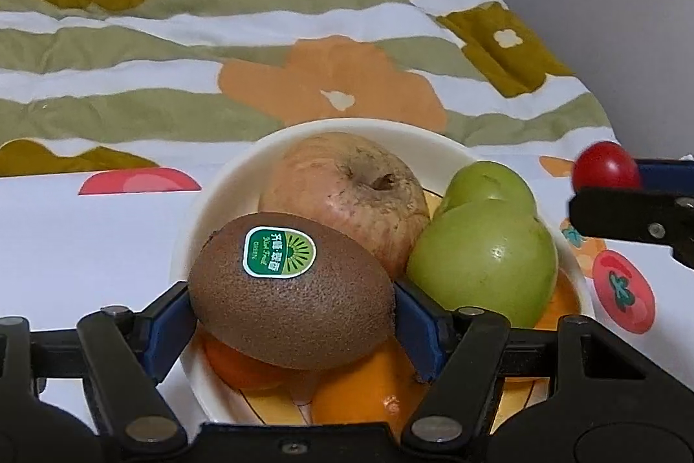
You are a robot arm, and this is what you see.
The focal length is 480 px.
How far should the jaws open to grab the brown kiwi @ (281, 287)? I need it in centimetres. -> Roughly 4.5 centimetres.
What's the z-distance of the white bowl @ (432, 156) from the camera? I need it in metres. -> Roughly 0.263 metres.
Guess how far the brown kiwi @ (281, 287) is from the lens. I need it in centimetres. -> Roughly 13.4 centimetres.
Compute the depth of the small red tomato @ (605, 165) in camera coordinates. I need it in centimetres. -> Roughly 15.3 centimetres.
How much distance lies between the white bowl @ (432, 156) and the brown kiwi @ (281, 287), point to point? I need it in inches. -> Roughly 6.2 inches.
